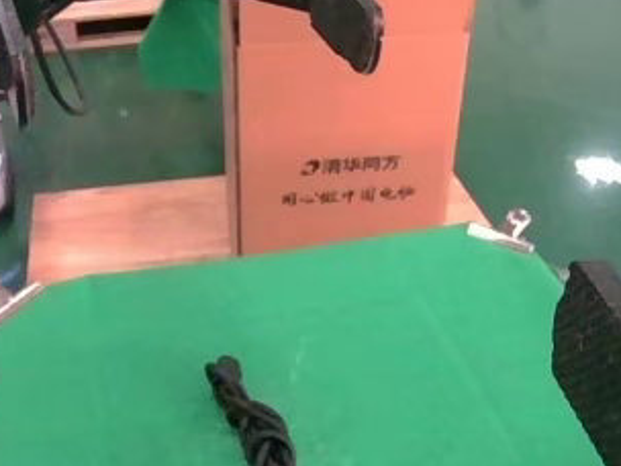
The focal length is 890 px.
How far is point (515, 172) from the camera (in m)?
2.463
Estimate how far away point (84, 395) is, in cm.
80.4
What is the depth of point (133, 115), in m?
2.791
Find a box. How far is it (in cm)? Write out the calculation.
Position in the image: (338, 133)
Opposite edges: (226, 83), (464, 73)
Apparent size = √((464 - 226)² + (83 - 73)²) = 238 px
Actual size ≈ 41.0 cm
Distance = focal length × actual size / apparent size = 890 × 41.0 / 238 = 153.3 cm
